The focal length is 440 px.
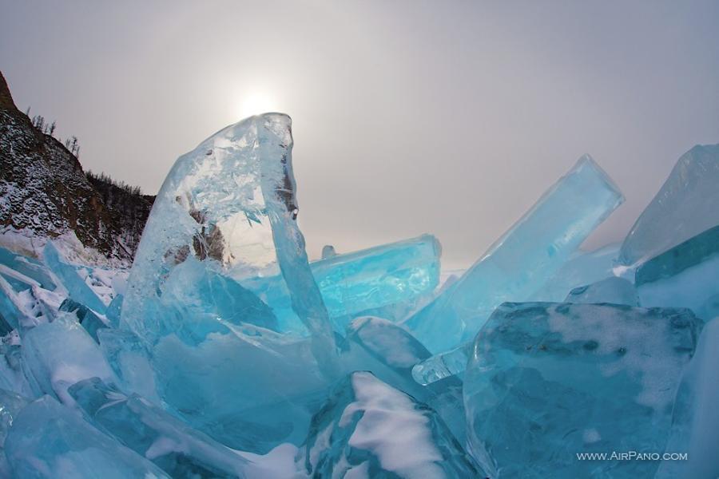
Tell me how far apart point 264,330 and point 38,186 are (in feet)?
62.5

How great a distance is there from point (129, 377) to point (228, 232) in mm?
603

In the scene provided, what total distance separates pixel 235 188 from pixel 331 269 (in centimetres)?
91

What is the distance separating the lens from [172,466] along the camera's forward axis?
2.82ft

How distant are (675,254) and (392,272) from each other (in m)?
1.39

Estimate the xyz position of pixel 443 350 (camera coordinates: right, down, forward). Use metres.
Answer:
(0.39, 0.52, 2.05)

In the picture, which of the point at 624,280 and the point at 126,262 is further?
the point at 126,262

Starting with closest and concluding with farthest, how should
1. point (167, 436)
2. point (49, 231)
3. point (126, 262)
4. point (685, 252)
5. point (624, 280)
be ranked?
1. point (167, 436)
2. point (685, 252)
3. point (624, 280)
4. point (49, 231)
5. point (126, 262)

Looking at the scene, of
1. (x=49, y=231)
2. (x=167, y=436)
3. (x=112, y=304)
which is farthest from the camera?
(x=49, y=231)

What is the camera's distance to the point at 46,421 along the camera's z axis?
2.50 feet

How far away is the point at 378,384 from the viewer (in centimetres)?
104

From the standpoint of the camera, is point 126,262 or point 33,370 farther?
point 126,262

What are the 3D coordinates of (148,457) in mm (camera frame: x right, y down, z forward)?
(-421, 436, 876)

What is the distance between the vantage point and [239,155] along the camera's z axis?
1624mm

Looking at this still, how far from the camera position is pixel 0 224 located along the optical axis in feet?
45.5

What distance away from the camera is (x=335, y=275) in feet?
7.90

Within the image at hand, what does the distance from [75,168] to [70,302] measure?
2049cm

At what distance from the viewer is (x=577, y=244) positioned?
1977mm

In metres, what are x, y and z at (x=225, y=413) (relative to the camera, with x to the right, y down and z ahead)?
(-0.41, 0.53, 1.34)

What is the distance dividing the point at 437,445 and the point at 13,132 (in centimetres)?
2043

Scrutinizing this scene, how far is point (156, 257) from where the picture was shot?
1.64 meters

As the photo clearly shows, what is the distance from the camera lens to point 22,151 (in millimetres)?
16078

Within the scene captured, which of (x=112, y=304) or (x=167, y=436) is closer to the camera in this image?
(x=167, y=436)
